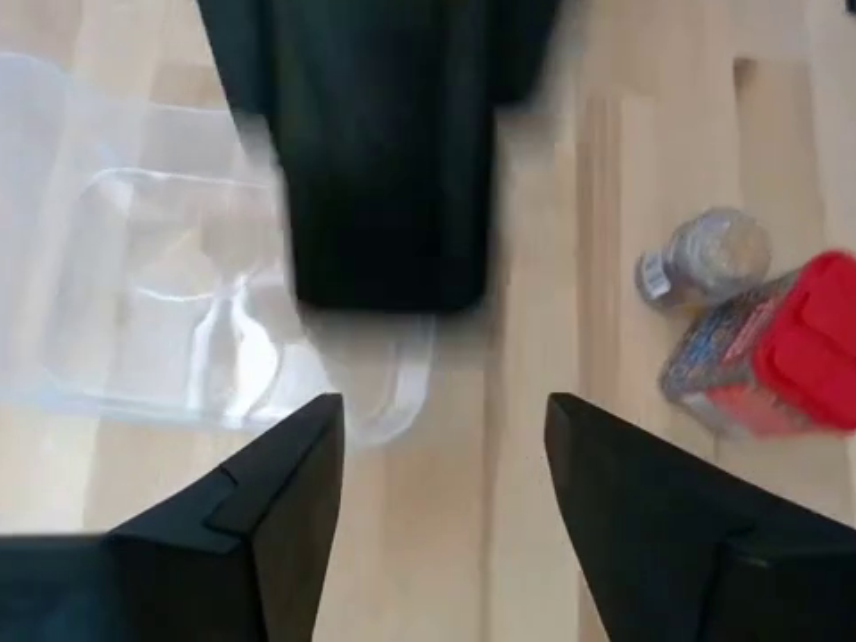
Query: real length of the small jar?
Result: 6.4 centimetres
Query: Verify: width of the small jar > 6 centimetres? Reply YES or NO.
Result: NO
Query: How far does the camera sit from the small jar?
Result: 25.2 centimetres
